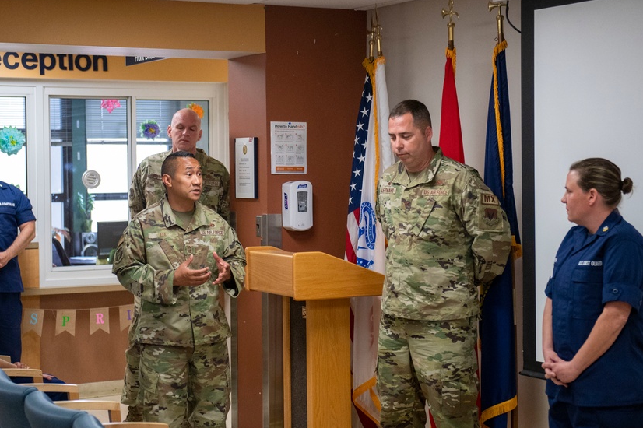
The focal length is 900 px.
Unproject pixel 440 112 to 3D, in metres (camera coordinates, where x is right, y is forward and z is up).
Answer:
(0.67, 5.05, 0.57)

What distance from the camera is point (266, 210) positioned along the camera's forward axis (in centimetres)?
529

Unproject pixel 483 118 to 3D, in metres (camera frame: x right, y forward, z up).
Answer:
(0.85, 4.75, 0.50)

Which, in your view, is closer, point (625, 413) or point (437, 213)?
point (625, 413)

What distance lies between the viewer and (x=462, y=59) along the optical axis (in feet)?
16.0

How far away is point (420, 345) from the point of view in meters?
4.15

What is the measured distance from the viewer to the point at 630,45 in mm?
3734

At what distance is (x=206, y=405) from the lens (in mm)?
4268

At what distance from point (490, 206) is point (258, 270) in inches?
49.6

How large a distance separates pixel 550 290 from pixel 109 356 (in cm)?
408

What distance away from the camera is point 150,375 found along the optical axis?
4.17m

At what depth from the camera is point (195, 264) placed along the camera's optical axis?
4.22 m

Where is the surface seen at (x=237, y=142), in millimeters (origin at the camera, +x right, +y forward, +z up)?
(-510, 5449, 434)

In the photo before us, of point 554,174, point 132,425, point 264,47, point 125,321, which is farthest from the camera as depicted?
point 125,321

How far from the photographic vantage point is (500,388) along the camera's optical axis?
428 cm

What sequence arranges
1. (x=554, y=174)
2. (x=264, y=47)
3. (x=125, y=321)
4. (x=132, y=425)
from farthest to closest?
(x=125, y=321) → (x=264, y=47) → (x=554, y=174) → (x=132, y=425)

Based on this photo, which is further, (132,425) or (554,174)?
(554,174)

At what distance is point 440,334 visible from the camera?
4105 mm

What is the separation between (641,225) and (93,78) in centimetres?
434

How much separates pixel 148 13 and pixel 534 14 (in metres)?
2.15

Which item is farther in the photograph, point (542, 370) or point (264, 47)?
point (264, 47)

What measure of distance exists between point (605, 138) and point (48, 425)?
2523 mm

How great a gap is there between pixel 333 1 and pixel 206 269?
6.35 ft
